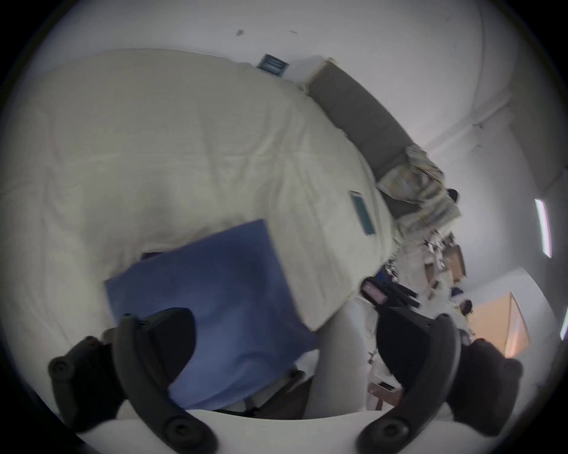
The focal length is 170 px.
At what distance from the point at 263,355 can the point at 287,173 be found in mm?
368

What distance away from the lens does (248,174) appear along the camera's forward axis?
0.316m

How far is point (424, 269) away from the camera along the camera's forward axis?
273.1cm

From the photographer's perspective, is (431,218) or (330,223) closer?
(330,223)

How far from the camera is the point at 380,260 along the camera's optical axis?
0.538 meters

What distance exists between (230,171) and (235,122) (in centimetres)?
16.5

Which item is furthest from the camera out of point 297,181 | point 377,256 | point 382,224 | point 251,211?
point 382,224

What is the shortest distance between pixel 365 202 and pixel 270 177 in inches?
16.62

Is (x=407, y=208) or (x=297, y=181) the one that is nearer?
(x=297, y=181)

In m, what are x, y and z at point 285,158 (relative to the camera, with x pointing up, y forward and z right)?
(0.175, 0.404, 0.003)

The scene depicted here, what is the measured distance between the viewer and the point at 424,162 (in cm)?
50.9

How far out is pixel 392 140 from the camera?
62.1 cm

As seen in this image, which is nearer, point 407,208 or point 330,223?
point 330,223

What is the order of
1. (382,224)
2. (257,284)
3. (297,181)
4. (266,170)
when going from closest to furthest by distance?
(257,284) < (266,170) < (297,181) < (382,224)

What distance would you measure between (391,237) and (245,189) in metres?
0.628

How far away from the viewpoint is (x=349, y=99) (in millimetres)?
720

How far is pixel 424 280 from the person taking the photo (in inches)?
99.95

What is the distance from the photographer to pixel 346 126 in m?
0.777

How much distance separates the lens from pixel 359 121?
718mm

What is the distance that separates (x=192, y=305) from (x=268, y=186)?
0.842ft

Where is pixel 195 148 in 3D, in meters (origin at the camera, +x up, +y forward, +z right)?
(0.146, 0.262, -0.164)

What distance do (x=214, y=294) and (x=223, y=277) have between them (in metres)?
0.024

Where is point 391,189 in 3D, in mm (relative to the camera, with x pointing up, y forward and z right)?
(172, 645, 479)
